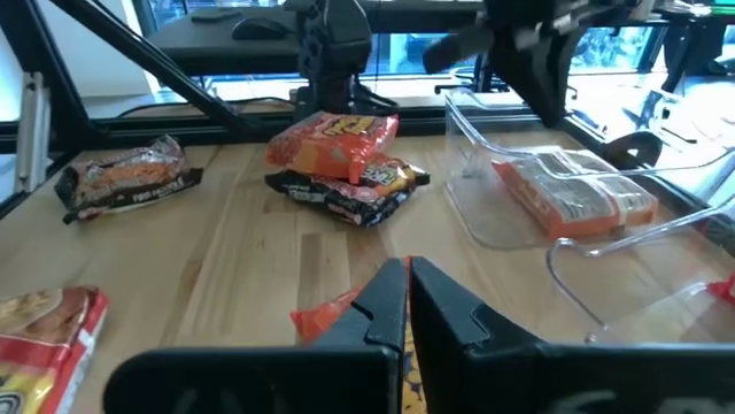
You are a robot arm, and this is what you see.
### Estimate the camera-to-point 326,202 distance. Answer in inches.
15.1

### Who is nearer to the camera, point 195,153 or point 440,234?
point 440,234

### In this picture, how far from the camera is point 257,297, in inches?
12.1

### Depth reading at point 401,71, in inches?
137.1

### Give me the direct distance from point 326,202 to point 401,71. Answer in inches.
132.1

